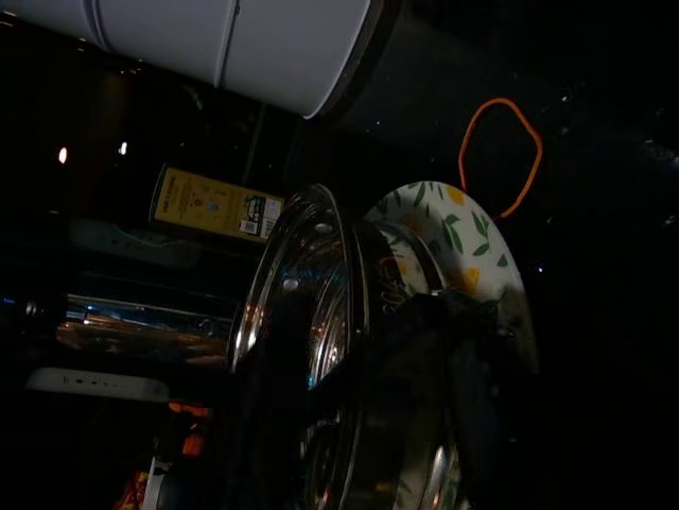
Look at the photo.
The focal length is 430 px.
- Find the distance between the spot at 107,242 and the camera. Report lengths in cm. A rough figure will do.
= 38
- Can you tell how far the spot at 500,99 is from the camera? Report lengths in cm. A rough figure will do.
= 17
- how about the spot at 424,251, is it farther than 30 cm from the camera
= No.
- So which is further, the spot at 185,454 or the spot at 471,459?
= spot at 185,454
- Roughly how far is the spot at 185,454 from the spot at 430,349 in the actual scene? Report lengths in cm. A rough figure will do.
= 51
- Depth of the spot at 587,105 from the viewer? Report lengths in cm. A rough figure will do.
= 13
